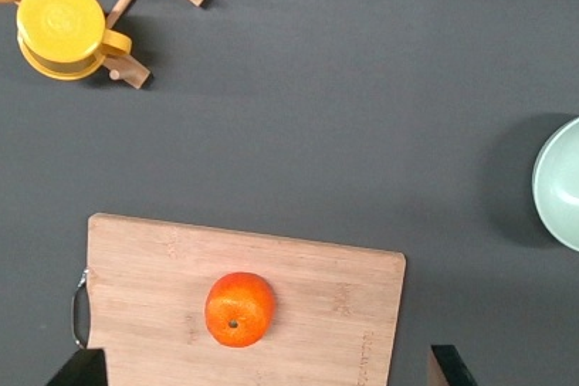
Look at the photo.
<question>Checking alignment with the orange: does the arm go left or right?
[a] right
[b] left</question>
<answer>b</answer>
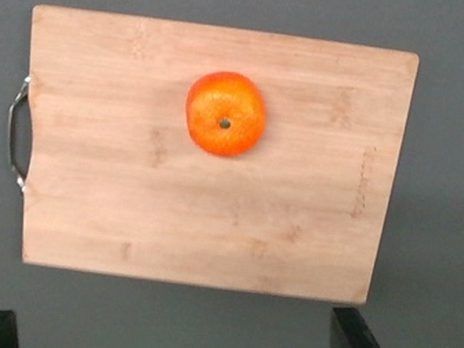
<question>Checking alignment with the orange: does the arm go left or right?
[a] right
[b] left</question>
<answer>a</answer>
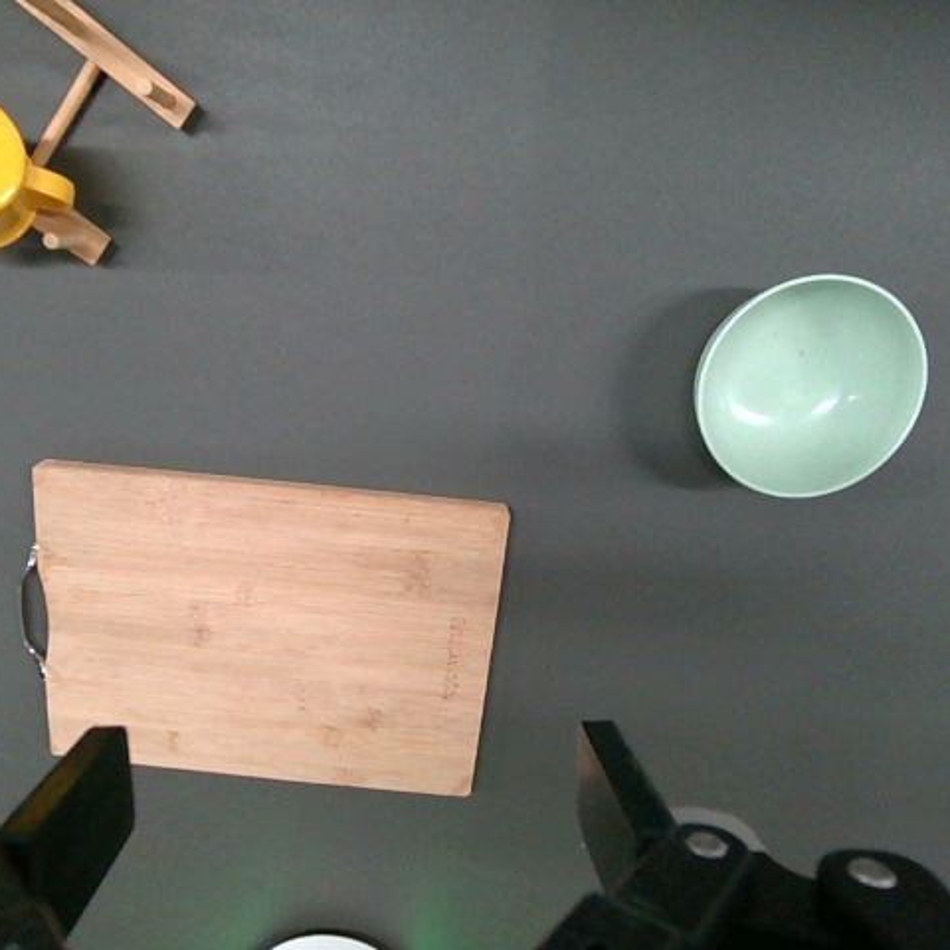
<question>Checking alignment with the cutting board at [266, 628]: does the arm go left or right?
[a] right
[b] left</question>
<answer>b</answer>
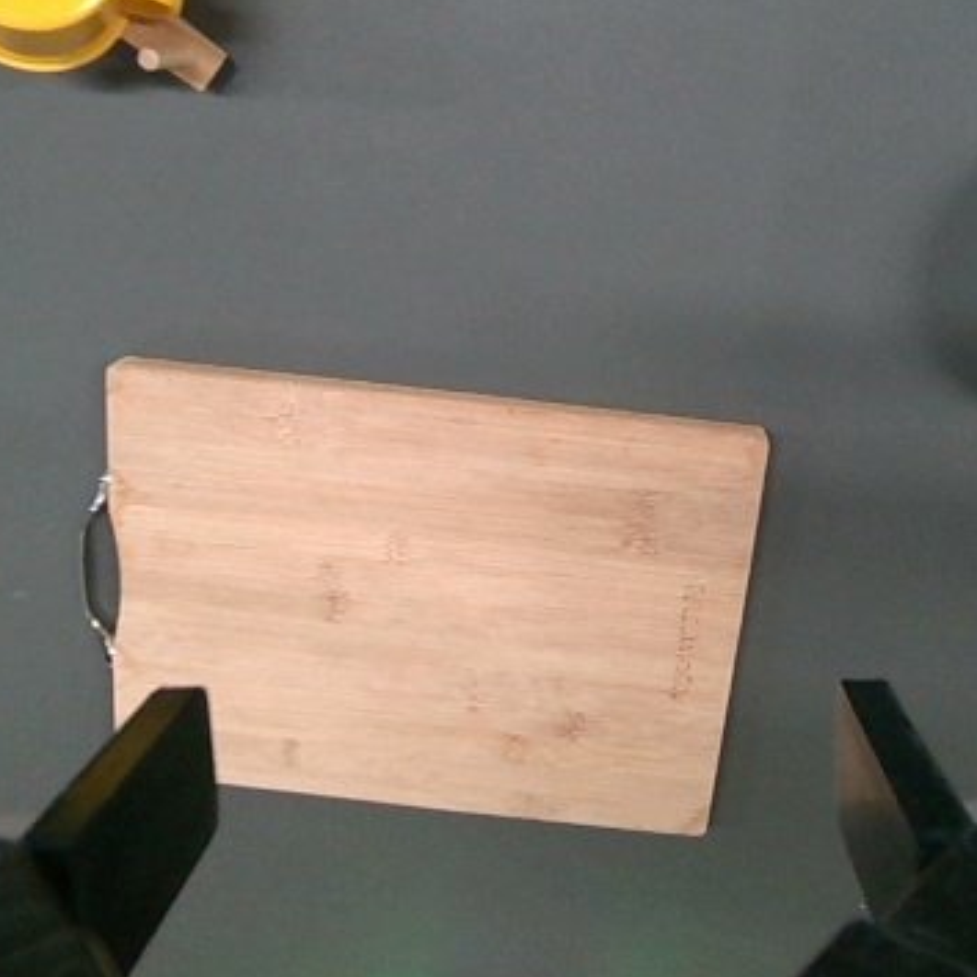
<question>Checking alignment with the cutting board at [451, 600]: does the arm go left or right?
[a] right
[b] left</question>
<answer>b</answer>
